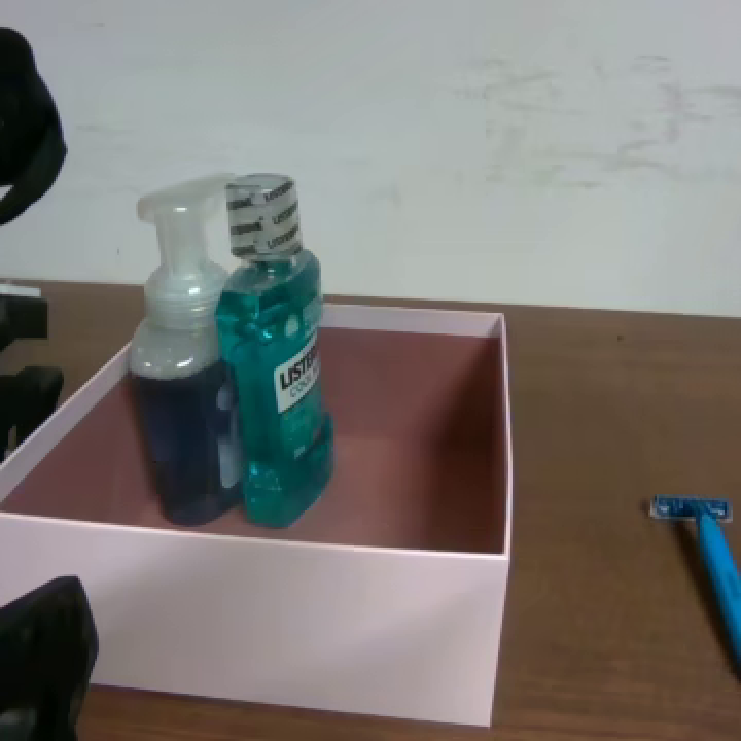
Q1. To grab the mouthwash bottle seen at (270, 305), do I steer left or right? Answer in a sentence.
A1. I'm going with left.

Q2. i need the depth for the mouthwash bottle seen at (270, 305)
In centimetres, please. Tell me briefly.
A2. 30.0 cm or so.

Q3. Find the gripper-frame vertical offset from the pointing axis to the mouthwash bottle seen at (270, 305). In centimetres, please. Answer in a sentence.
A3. You'd move 2.8 cm down.

